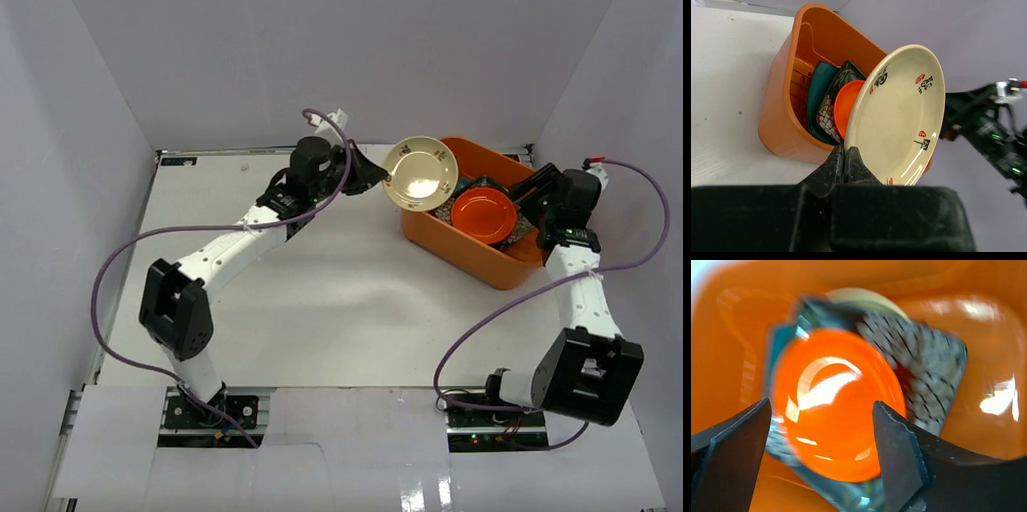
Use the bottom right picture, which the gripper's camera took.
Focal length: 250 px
Input: Verify: TCP axis passes within 5 centimeters of the red plate at (838, 437). Return a boolean.
Output: False
Input: What depth does the camera see the red plate at (838, 437) at? Measure in centimeters. Round it.
Output: Approx. 25 centimeters
